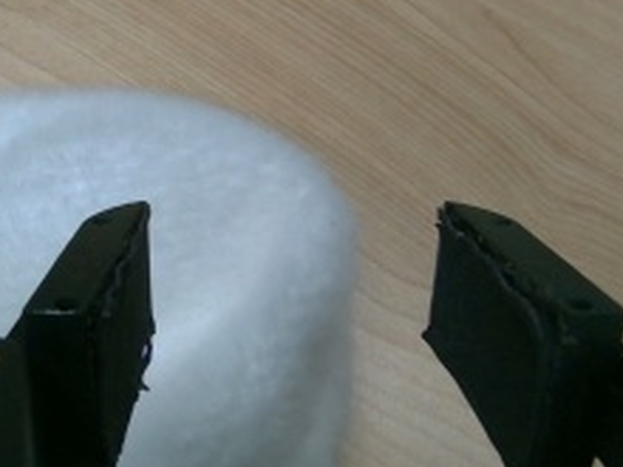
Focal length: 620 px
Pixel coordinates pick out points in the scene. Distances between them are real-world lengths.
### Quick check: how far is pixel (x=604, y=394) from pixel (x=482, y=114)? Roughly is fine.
I'd say 15 centimetres.

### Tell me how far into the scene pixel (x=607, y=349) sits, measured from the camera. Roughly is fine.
Looks like 7 centimetres.

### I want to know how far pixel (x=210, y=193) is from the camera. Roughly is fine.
18 centimetres.

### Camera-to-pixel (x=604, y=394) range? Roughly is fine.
8 centimetres from the camera.

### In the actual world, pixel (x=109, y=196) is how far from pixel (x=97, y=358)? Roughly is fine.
About 11 centimetres, straight-line.

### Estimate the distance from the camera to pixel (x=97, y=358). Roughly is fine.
That's 7 centimetres.

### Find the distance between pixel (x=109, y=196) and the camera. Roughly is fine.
I'd estimate 17 centimetres.

